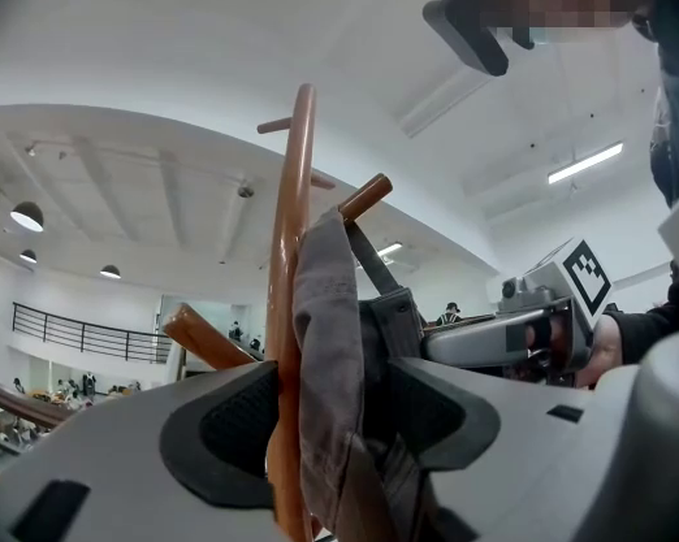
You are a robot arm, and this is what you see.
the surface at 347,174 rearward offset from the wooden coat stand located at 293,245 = 0.9 m
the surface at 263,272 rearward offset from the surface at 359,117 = 4.7 m
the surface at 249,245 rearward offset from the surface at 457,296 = 0.9 m
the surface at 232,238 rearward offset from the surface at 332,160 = 3.2 m
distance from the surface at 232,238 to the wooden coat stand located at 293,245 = 4.8 m
